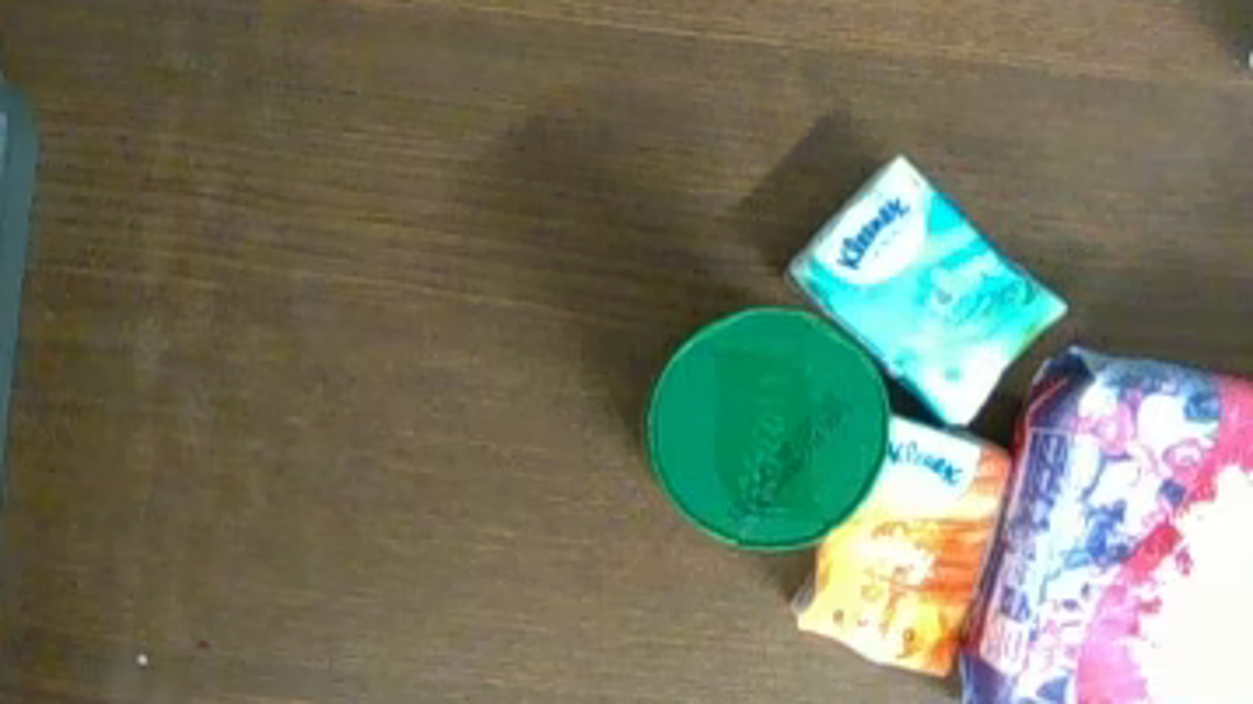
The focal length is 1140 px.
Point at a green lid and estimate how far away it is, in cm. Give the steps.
Pixel: (771, 415)
Opposite edges: (714, 535), (822, 319)
Apparent size = √((822 - 714)² + (535 - 319)²) = 241 px
Actual size ≈ 6.6 cm
Depth = focal length · actual size / apparent size = 1140 · 6.6 / 241 = 31.2 cm
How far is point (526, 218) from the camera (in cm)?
39.8
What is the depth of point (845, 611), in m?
0.369
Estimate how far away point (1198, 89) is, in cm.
39.1
